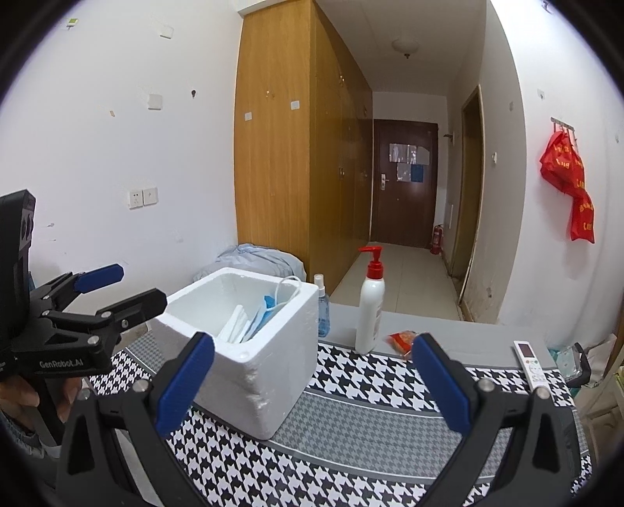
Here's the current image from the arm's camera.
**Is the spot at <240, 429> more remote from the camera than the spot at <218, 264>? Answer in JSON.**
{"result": false}

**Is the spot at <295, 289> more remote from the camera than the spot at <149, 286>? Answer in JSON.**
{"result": false}

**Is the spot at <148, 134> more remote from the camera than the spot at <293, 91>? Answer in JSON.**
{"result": false}

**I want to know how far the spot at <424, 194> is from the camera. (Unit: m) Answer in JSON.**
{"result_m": 3.344}

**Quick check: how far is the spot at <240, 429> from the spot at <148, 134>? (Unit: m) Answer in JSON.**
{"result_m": 1.320}

